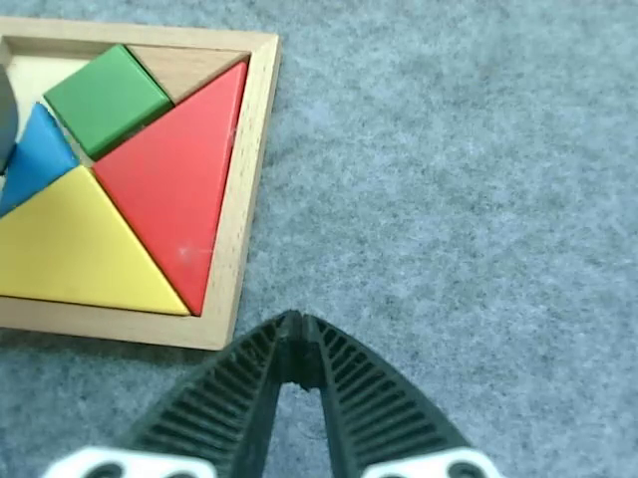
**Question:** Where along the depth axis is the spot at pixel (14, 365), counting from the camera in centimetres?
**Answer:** 14.8 cm

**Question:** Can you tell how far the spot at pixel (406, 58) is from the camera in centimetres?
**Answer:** 17.7 cm

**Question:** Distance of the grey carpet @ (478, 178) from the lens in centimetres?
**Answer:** 16.1 cm

